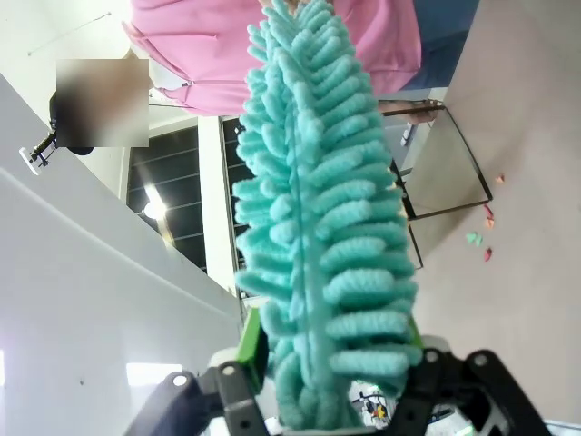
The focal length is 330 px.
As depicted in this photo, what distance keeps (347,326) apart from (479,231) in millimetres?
535

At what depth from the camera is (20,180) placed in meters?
1.428

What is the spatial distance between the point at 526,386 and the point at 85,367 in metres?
2.226

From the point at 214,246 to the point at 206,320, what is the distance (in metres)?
1.580

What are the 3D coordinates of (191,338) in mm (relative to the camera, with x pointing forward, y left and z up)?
(3446, 1135, -1291)

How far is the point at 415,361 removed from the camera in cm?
9.2

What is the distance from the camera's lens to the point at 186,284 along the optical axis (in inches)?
146.25

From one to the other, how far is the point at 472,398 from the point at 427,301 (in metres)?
0.831

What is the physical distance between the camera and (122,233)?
2520mm

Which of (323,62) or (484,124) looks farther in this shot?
(484,124)

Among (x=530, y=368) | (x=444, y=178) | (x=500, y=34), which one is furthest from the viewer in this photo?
(x=444, y=178)

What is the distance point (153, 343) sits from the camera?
2616 millimetres

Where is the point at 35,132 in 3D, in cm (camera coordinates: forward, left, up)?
(158.5, 164.9, 59.9)

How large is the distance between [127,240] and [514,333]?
9.200ft

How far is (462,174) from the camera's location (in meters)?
0.541

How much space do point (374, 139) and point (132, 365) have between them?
2687 mm

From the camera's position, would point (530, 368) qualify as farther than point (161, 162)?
No

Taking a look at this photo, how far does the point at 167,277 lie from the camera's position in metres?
3.229

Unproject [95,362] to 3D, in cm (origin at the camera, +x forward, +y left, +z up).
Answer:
(177.2, 130.6, -92.3)

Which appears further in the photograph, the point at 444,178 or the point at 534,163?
the point at 444,178

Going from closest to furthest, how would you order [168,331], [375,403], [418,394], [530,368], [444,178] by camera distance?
[418,394] < [530,368] < [444,178] < [375,403] < [168,331]

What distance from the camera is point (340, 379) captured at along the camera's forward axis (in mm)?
92

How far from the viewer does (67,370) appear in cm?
148.8
